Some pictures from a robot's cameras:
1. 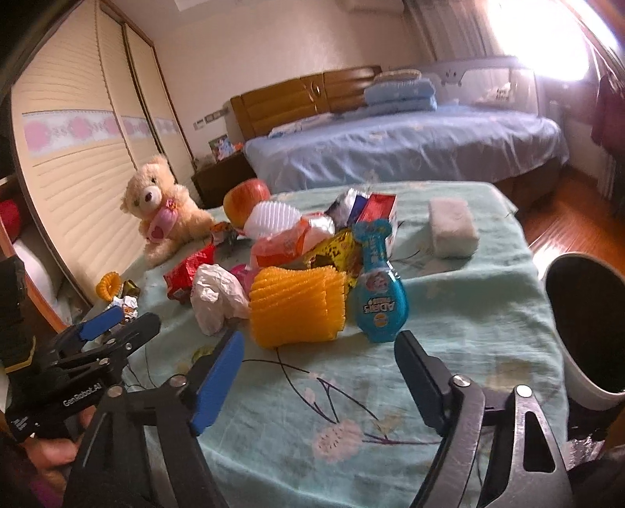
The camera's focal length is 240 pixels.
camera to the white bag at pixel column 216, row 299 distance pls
21.0 cm.
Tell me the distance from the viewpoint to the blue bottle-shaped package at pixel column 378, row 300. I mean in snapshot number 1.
18.0 cm.
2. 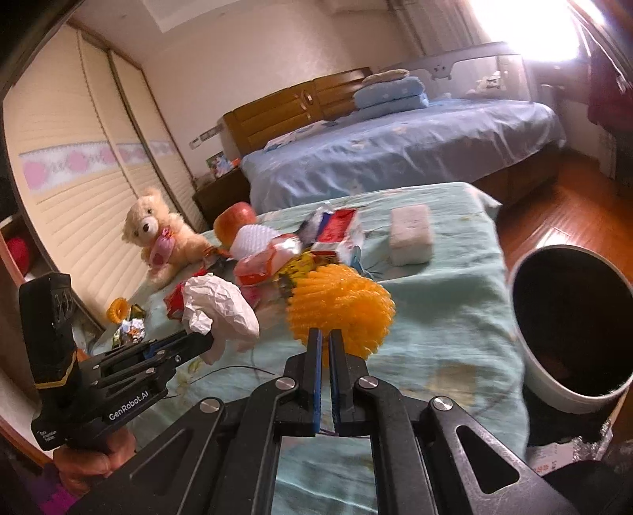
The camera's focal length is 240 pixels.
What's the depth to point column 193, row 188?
209.4 cm.
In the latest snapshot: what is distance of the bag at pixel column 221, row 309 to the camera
18.1 cm.
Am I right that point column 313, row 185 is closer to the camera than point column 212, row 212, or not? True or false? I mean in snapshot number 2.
True.
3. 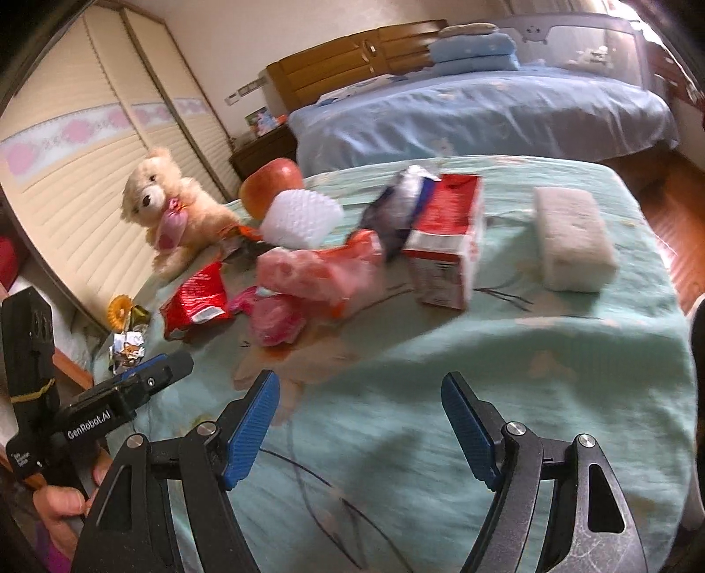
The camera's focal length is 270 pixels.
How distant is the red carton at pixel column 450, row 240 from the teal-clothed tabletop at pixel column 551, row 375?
8.8 cm.
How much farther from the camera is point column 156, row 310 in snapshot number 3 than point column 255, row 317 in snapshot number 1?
15.6 cm.
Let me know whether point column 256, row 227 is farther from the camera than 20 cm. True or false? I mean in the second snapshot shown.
True.
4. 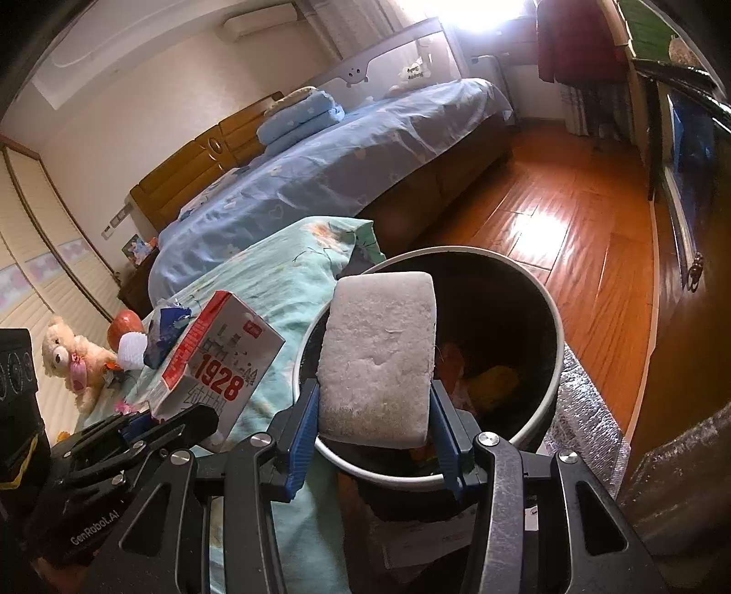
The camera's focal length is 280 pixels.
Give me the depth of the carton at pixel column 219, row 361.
13.3 cm.
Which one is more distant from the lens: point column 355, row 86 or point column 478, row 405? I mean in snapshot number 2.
Point column 355, row 86.
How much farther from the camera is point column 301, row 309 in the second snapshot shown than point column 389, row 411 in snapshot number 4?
4.3 cm.
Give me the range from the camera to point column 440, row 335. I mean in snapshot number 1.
16.2 cm.
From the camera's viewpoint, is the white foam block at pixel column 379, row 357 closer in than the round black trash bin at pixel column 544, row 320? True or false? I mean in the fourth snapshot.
True.
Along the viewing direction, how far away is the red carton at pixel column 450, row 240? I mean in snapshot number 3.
13.5 cm.
